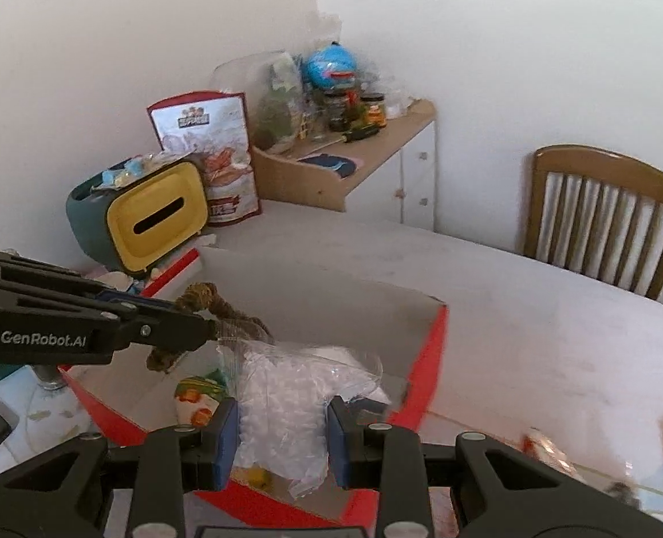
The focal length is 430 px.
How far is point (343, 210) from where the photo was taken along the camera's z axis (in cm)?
75.8

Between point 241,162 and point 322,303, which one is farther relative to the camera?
point 241,162

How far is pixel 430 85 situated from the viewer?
3.672 feet

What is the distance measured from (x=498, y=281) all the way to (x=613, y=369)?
0.196 metres

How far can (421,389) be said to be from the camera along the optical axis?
32.8 centimetres

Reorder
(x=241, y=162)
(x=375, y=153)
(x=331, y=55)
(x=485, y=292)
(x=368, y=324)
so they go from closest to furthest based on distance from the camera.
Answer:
(x=368, y=324) < (x=485, y=292) < (x=241, y=162) < (x=375, y=153) < (x=331, y=55)

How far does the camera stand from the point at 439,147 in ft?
3.974

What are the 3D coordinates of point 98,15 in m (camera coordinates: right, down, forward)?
(-0.384, -0.455, 0.568)

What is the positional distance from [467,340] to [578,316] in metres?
0.167

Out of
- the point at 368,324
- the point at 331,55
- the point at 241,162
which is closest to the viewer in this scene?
the point at 368,324

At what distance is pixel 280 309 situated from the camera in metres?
0.455

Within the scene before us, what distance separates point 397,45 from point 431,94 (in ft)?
0.562

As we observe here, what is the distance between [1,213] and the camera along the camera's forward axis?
0.516 m

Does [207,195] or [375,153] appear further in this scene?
[375,153]

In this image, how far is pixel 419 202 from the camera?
114.8 centimetres

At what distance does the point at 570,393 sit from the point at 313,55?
1.065 meters

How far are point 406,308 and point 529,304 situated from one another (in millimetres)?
227

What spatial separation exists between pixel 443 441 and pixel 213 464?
0.328 m

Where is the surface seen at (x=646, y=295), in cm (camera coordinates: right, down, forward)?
(88.1, 4.8, 95.2)

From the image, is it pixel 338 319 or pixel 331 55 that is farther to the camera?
pixel 331 55

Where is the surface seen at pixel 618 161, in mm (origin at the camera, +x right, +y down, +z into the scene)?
(711, -279, 861)

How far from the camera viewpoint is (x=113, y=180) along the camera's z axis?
1.793 ft

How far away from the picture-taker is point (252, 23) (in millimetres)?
905
